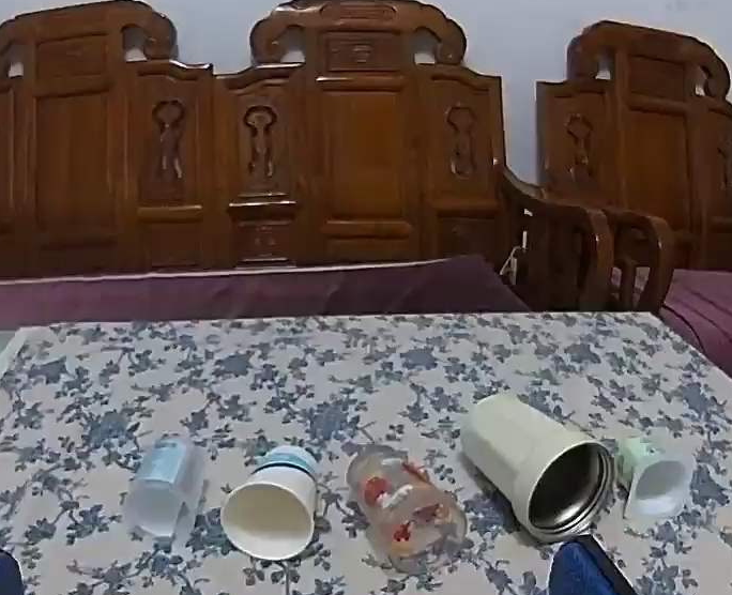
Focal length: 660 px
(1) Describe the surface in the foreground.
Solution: A table with a blue-and-white floral cloth
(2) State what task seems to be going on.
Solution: A gripper seems to be about to pick up or rearrange cups lying on their sides.
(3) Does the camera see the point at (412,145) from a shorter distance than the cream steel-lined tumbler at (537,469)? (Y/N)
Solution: N
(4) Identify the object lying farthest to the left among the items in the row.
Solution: It is a translucent plastic cup with a light blue patch, lying on its side.
